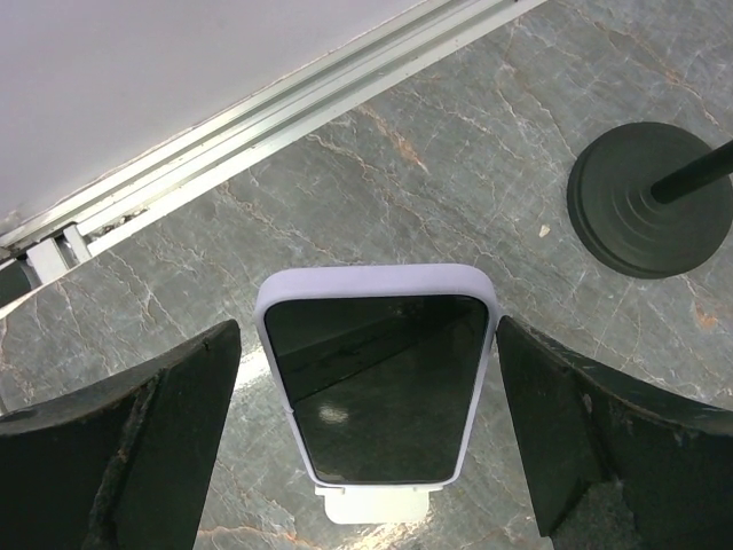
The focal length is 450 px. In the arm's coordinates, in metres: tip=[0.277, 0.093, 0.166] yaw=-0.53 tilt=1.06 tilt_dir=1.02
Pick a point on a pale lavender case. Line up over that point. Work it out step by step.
Pale lavender case: pixel (376, 384)
Where the gripper would land: (368, 332)
Offset right in the picture ≈ 0.003 m
Offset up in the picture ≈ -0.018 m
Picture right, in the arm's axes = (cos(yaw), sin(yaw)) = (cos(-0.53), sin(-0.53)) = (0.863, -0.506)
Picture up, in the arm's axes = (-sin(yaw), cos(yaw)) = (0.506, 0.863)
Move = offset right · picture right + offset up · picture up = 0.003 · (0.863, -0.506) + (-0.018) · (0.506, 0.863) = (-0.007, -0.017) m
Goal = tip + move = (0.277, 0.093) + (-0.007, -0.017) = (0.270, 0.076) m
Length of the move = √((-0.007)² + (-0.017)²) = 0.018 m
Lined up to begin with (within 0.02 m)? 0.018 < 0.02, so yes
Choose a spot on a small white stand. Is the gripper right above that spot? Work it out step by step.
Small white stand: pixel (371, 504)
Where the gripper would land: (368, 332)
Offset right in the picture ≈ 0.007 m
Offset up in the picture ≈ -0.099 m
Picture right, in the arm's axes = (cos(yaw), sin(yaw)) = (cos(-0.53), sin(-0.53)) = (0.863, -0.506)
Picture up, in the arm's axes = (-sin(yaw), cos(yaw)) = (0.506, 0.863)
Move = offset right · picture right + offset up · picture up = 0.007 · (0.863, -0.506) + (-0.099) · (0.506, 0.863) = (-0.044, -0.089) m
Goal = tip + move = (0.277, 0.093) + (-0.044, -0.089) = (0.233, 0.004) m
Length of the move = √((-0.044)² + (-0.089)²) = 0.099 m
Lined up (within 0.02 m)? 0.099 ≥ 0.02, so no
